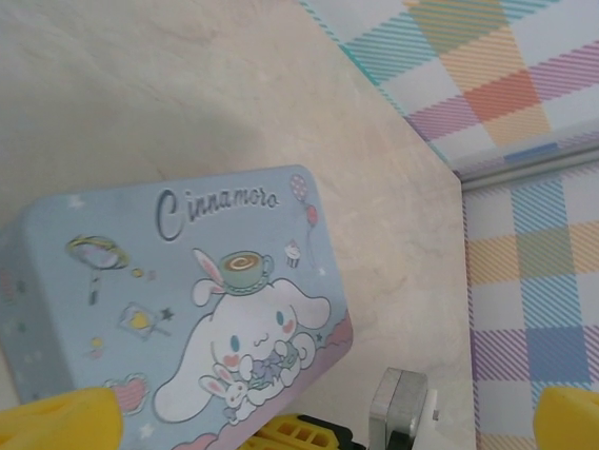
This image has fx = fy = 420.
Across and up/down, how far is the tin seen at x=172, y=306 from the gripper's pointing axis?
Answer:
left by 2.6 inches, then down by 1.0 inches
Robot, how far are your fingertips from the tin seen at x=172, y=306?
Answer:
4.2 inches
